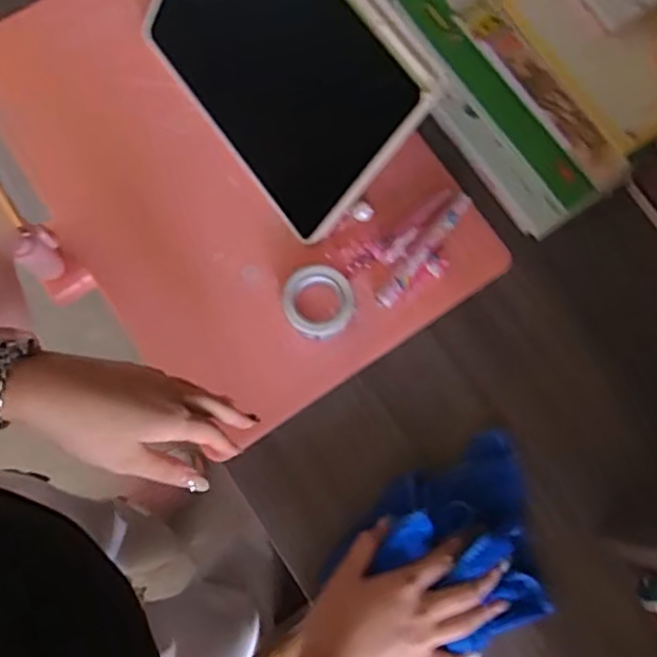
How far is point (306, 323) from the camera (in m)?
0.55
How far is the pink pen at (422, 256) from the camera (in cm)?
58.2
